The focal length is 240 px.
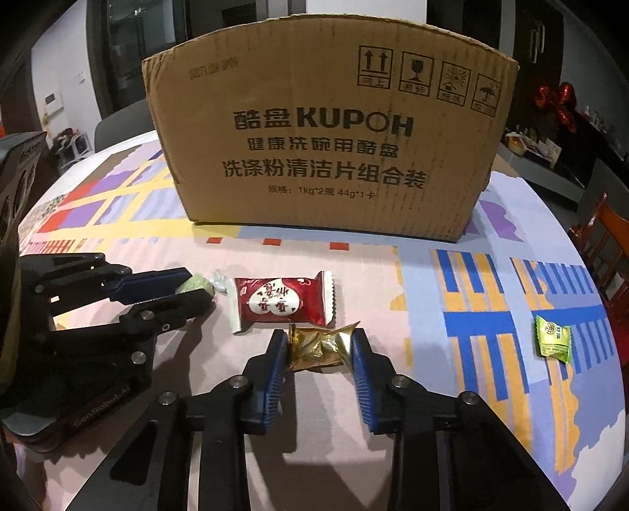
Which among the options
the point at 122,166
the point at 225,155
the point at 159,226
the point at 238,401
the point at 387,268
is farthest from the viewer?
the point at 122,166

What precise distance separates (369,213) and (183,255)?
147mm

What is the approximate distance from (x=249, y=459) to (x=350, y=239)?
0.518 ft

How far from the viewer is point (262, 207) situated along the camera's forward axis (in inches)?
6.78

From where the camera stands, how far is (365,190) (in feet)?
0.49

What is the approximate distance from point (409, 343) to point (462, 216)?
0.330ft

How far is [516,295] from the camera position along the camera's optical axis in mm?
144

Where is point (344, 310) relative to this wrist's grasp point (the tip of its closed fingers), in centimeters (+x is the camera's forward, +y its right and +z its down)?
(1.4, 1.5, -1.3)

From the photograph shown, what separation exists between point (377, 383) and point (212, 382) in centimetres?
8.9

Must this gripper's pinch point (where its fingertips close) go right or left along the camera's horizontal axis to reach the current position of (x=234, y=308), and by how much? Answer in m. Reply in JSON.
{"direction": "left", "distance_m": 0.051}

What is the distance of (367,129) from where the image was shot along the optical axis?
11.6 centimetres

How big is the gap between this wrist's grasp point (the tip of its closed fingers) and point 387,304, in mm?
47

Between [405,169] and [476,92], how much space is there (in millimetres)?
68

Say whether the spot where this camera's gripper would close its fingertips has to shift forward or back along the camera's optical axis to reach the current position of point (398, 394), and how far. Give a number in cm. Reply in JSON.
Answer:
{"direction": "back", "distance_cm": 5.8}

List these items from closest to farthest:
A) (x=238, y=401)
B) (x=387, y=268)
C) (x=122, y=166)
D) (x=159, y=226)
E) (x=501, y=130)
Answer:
(x=238, y=401)
(x=501, y=130)
(x=387, y=268)
(x=159, y=226)
(x=122, y=166)

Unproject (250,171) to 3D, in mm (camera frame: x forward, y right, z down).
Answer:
(147, -45, -66)

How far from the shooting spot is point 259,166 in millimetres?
143

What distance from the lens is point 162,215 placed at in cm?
21.1

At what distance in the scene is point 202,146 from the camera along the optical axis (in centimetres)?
13.2

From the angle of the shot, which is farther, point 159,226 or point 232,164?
point 159,226

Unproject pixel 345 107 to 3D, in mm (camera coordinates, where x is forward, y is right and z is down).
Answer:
(107, 14, -86)

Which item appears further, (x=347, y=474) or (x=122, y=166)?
(x=122, y=166)

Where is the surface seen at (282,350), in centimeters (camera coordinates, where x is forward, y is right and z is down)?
(10.2, -1.6, 3.5)

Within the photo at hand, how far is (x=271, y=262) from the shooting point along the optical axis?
0.17 metres

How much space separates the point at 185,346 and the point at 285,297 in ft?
0.23

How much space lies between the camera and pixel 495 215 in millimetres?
206
